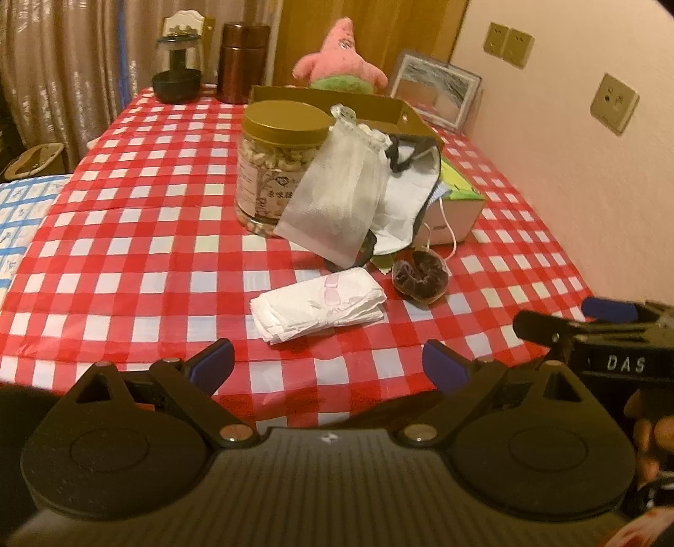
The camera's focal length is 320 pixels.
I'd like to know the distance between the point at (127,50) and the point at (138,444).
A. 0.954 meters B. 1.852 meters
B. 1.852 meters
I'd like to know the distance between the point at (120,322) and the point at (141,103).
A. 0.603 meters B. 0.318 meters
A. 0.603 meters
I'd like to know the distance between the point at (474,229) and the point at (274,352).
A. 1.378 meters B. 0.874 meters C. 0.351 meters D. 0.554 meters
C. 0.351 meters
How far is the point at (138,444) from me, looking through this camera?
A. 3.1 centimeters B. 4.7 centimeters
B. 4.7 centimeters
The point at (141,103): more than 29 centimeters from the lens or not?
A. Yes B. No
A. Yes
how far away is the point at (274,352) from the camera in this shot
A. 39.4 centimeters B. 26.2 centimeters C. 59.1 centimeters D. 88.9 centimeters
B. 26.2 centimeters
